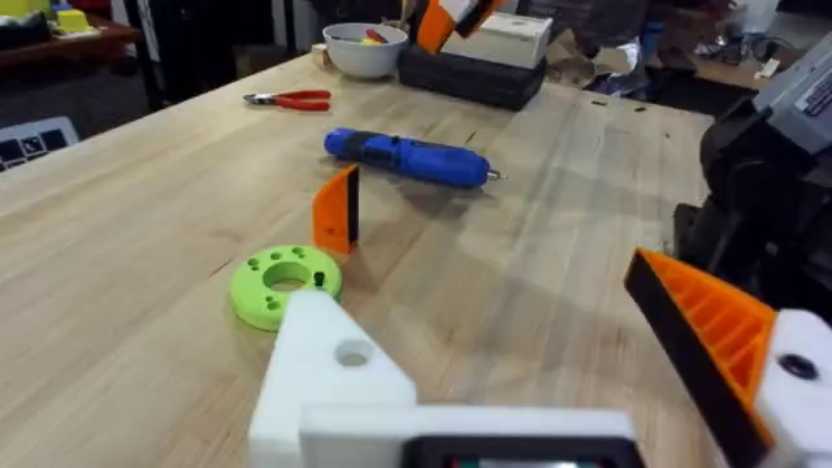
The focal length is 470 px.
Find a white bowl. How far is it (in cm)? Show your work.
Pixel: (365, 60)
Edge pixels: (328, 50), (401, 50)
Apparent span = 401 - 328 = 73 px
Real span ~ 12.5 cm
Depth = focal length * real span / apparent span = 470 * 12.5 / 73 = 80.5 cm
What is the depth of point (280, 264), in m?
0.402
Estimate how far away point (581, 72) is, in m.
1.061
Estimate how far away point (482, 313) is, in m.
0.400
